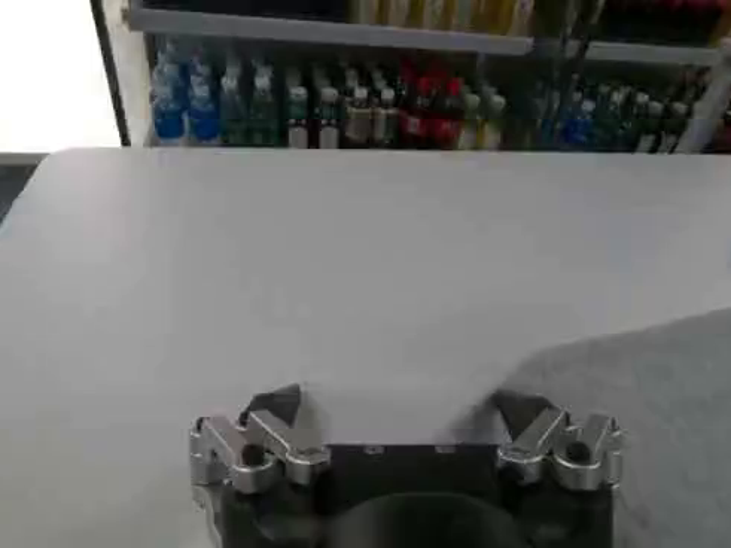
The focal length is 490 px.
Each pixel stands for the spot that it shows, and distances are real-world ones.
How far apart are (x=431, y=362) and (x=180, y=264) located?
16.0 cm

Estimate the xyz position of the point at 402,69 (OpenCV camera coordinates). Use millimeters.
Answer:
(93, -512, 1233)

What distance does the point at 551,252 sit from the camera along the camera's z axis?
349mm

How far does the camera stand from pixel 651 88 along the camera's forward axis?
1.41m

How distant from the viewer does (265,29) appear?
1012 millimetres

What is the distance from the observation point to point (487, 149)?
4.250 ft

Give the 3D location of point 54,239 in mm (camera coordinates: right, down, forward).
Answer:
(-193, -22, 304)

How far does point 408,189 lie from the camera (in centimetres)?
39.6

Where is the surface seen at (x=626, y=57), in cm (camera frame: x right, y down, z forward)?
(64.9, -53.9, 121.4)

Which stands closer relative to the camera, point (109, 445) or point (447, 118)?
point (109, 445)

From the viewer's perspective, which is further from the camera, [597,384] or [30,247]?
[30,247]

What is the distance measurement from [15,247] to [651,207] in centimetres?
47.3

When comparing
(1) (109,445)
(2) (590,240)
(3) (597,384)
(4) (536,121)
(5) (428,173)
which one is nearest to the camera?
(1) (109,445)

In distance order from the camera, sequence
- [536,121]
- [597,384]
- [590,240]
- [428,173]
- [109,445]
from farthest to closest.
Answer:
[536,121] > [428,173] > [590,240] > [597,384] > [109,445]

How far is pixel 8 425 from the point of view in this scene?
0.21m

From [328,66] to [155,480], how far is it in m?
1.24

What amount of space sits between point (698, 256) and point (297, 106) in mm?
949

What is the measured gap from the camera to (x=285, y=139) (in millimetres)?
1189

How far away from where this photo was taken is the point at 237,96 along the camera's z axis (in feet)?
3.56

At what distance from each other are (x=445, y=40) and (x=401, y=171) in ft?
2.70

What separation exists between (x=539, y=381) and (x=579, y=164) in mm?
295

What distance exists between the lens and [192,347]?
249mm

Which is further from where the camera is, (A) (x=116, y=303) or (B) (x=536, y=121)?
(B) (x=536, y=121)
